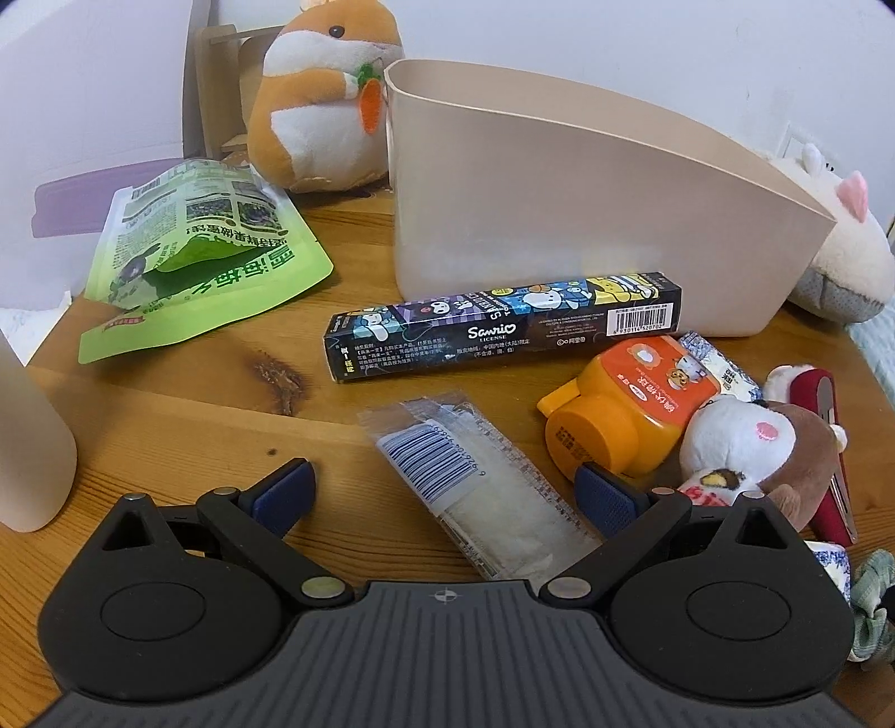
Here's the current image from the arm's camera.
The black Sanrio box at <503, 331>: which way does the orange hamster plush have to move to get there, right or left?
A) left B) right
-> B
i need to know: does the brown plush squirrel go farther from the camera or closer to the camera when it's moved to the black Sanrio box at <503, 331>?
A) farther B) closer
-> A
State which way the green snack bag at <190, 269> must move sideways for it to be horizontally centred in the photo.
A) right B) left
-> A
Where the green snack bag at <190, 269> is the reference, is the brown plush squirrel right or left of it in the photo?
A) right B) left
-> A
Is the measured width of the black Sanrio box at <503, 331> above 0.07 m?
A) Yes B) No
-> B
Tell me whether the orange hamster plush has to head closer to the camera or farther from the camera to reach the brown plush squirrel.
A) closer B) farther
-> A
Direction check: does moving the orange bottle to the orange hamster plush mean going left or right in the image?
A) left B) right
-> A
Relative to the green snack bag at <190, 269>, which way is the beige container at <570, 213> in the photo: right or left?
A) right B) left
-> A
